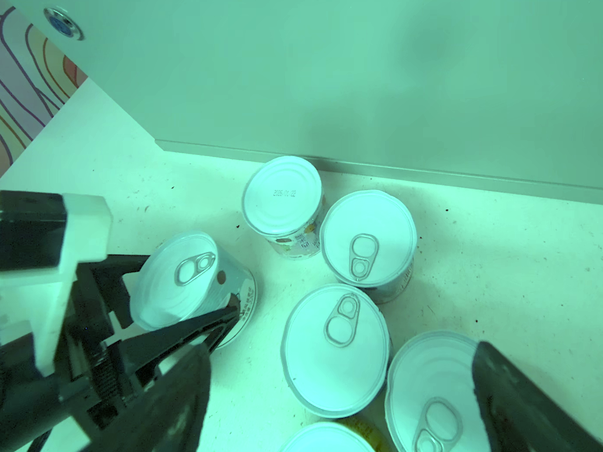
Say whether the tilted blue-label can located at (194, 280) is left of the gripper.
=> Yes.
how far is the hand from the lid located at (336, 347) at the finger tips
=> 11.1 cm.
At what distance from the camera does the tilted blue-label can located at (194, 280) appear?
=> 22.2 cm.
